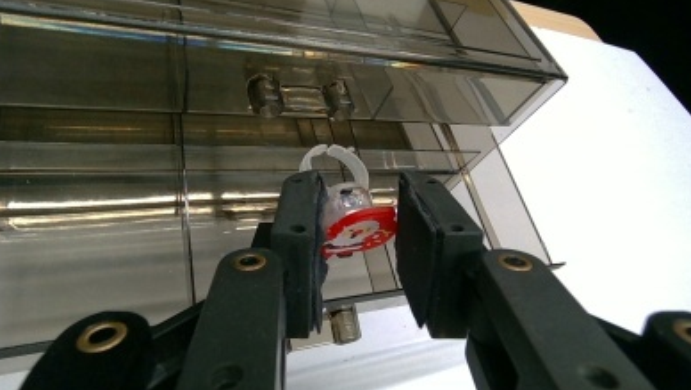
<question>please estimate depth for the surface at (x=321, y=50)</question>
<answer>About 120 millimetres.</answer>
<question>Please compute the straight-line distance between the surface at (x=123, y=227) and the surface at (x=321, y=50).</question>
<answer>About 120 millimetres.</answer>
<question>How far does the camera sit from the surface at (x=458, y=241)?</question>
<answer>About 77 millimetres.</answer>
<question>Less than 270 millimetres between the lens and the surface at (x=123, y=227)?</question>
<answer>Yes.</answer>
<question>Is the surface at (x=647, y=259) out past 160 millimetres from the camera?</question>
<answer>Yes.</answer>
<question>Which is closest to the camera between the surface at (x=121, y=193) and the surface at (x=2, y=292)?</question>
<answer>The surface at (x=2, y=292).</answer>
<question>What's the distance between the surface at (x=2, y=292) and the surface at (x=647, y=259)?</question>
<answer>About 394 millimetres.</answer>
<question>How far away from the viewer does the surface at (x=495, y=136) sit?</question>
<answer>About 195 millimetres.</answer>
